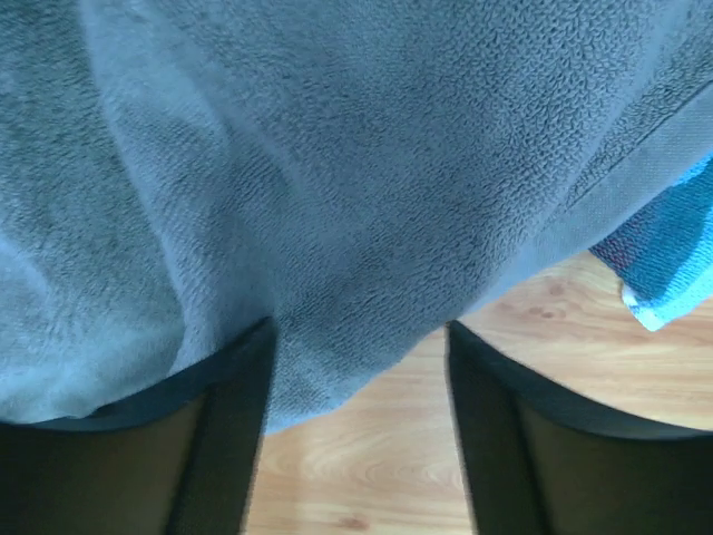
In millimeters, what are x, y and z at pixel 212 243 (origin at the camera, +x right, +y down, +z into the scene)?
(-43, -8, 122)

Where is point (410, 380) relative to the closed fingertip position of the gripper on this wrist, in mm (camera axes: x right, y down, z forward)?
(21, 26, 33)

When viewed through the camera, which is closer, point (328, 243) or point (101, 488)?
point (101, 488)

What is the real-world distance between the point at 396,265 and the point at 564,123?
0.190 ft

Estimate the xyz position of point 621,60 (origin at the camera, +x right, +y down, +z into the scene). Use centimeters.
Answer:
(6.1, -5.0, 10.2)

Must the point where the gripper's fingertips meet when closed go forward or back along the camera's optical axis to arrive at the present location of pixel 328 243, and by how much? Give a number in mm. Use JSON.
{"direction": "back", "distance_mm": 20}

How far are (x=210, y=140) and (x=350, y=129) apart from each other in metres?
0.036

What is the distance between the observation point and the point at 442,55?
0.335 feet

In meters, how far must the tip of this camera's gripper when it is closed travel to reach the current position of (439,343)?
0.039

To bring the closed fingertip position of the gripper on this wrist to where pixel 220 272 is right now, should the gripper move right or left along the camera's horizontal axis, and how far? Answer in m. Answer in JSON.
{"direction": "left", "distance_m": 0.040}

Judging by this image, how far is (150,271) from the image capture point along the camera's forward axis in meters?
0.132

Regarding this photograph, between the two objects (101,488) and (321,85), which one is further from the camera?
(321,85)

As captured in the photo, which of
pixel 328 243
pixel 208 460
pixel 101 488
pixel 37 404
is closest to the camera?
pixel 101 488

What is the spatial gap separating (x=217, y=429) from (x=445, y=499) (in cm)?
18.0

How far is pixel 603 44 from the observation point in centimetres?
10.0

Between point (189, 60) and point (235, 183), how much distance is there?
0.031 metres

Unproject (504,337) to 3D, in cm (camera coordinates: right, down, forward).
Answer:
(5.4, 2.6, 16.9)

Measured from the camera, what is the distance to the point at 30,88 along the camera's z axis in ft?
0.359

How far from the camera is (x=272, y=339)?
138 mm

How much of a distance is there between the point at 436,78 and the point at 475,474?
0.098 metres

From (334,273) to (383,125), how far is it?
1.82 inches

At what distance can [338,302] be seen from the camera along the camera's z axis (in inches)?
5.37

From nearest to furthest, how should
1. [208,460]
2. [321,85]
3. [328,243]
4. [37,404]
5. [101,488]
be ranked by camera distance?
[101,488] < [208,460] < [321,85] < [328,243] < [37,404]

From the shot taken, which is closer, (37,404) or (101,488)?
(101,488)

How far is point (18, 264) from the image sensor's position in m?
0.123

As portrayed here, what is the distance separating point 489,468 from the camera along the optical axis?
9.7cm

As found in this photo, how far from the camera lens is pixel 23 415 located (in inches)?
6.34
